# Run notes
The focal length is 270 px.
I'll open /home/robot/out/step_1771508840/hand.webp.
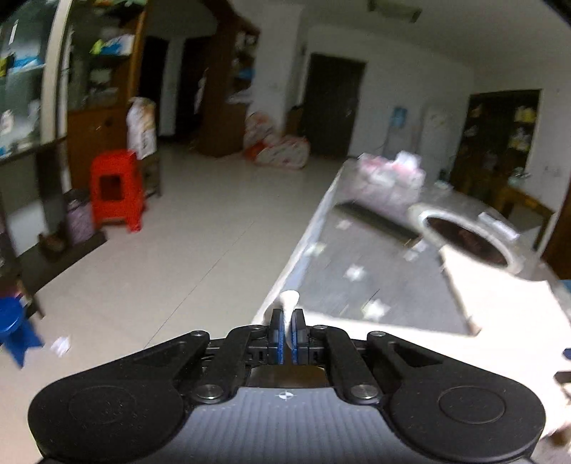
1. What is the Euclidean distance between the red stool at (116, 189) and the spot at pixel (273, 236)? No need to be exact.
112 cm
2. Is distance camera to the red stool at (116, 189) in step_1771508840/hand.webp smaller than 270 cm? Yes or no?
yes
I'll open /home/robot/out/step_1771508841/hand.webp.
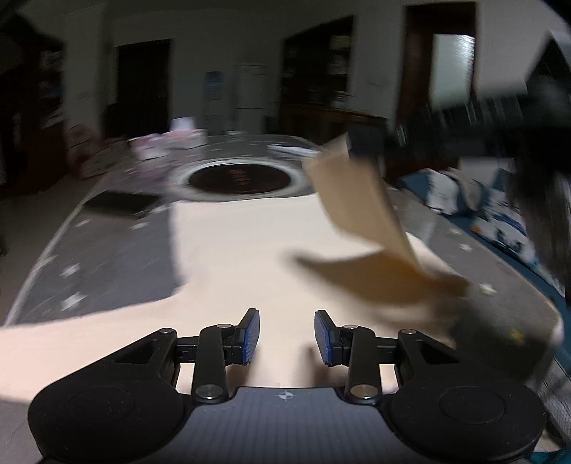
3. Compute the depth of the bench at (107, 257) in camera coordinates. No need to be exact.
28 cm
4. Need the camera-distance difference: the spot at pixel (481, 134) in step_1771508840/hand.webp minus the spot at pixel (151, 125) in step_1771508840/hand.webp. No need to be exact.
154 cm
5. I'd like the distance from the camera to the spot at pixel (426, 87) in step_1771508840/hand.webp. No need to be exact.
363 cm
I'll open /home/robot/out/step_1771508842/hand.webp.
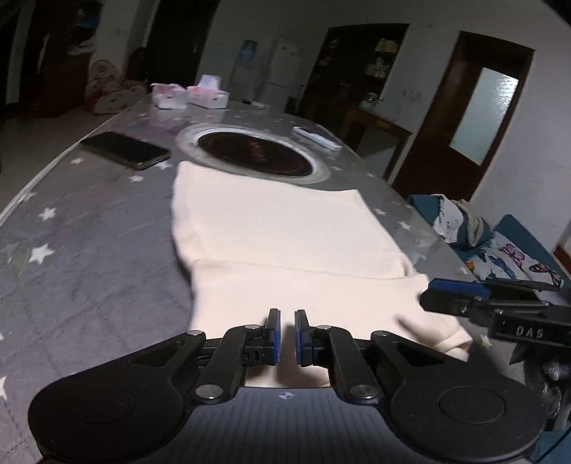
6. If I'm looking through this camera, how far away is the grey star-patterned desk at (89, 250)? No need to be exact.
18 cm
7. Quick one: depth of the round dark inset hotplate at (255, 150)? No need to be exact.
51 cm
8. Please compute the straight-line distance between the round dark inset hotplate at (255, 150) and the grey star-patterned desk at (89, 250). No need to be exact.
40 cm
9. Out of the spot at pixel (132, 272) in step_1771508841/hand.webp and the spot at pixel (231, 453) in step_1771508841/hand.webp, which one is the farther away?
the spot at pixel (132, 272) in step_1771508841/hand.webp
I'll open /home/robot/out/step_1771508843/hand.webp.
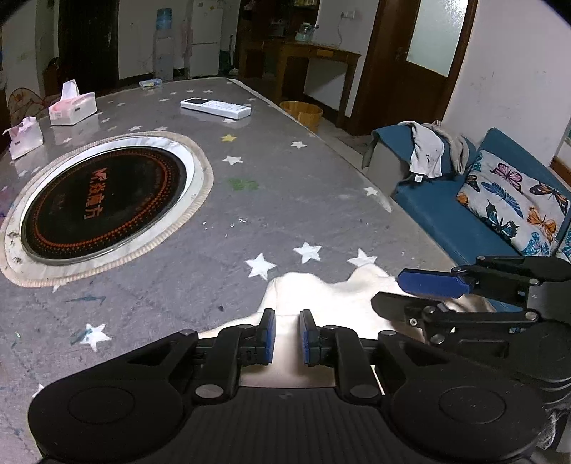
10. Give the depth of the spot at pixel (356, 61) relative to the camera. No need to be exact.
181 cm
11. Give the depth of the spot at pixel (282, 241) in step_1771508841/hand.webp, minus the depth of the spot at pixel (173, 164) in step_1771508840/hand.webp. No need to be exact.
-270 cm
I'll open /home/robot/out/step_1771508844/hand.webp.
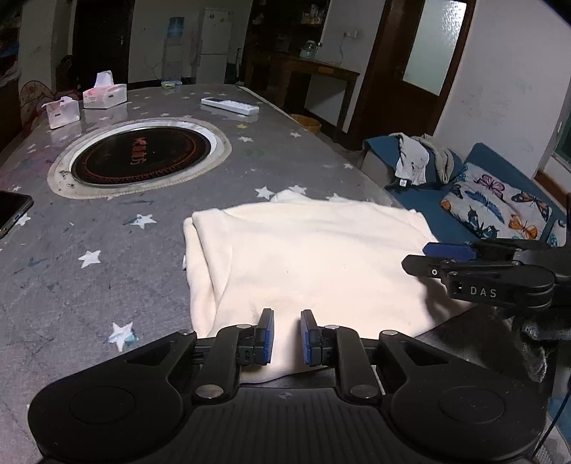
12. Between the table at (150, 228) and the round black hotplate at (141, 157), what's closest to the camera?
the table
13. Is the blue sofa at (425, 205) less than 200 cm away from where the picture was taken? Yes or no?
yes
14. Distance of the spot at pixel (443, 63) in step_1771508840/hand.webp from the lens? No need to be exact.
328 cm
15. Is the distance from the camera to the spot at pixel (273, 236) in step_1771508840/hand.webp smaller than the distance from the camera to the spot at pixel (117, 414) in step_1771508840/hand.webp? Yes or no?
no
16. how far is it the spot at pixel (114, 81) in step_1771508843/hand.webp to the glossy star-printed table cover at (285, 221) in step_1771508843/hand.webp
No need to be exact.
471 cm
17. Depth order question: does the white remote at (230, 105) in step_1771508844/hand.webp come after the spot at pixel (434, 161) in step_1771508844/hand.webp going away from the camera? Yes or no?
no
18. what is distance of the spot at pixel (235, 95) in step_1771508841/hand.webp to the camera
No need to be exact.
398 cm
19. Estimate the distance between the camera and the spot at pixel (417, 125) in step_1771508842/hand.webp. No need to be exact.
216 cm
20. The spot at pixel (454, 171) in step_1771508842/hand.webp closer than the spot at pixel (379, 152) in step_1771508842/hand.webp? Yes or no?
yes
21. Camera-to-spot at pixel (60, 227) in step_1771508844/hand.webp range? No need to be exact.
21 cm
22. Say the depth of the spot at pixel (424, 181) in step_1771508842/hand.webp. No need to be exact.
237 cm
